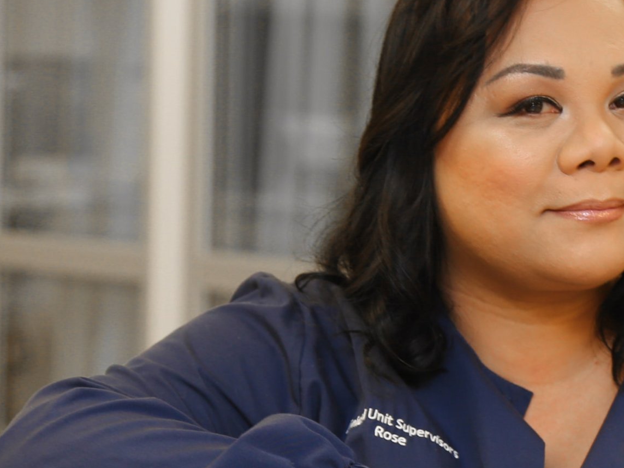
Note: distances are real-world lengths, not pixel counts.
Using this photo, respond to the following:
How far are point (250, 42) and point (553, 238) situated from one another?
285 centimetres

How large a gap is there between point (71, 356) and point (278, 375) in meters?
3.34

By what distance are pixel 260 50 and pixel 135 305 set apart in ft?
3.03

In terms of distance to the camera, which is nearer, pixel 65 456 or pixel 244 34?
pixel 65 456

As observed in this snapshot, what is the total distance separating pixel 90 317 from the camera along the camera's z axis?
4335 millimetres

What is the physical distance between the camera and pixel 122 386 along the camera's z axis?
114 centimetres

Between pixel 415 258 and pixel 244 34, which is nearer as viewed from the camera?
pixel 415 258

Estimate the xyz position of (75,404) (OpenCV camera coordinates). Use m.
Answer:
(-0.19, 0.14, 1.11)

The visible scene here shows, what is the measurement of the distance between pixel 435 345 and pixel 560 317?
0.13 m

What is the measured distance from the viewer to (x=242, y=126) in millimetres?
3920

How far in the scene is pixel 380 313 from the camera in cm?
120

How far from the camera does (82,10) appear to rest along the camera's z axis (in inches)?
169

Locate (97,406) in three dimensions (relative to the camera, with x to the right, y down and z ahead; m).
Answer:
(-0.17, 0.14, 1.09)

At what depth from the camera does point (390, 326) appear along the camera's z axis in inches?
46.6

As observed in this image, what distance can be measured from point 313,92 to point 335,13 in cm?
23

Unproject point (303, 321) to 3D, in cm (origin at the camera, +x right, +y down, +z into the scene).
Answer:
(-1, 8, 123)

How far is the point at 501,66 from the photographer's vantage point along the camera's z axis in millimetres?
1124

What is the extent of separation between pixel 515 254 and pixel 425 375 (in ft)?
0.44

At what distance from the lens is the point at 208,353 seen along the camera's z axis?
1.19 metres

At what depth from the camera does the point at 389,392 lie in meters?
1.16
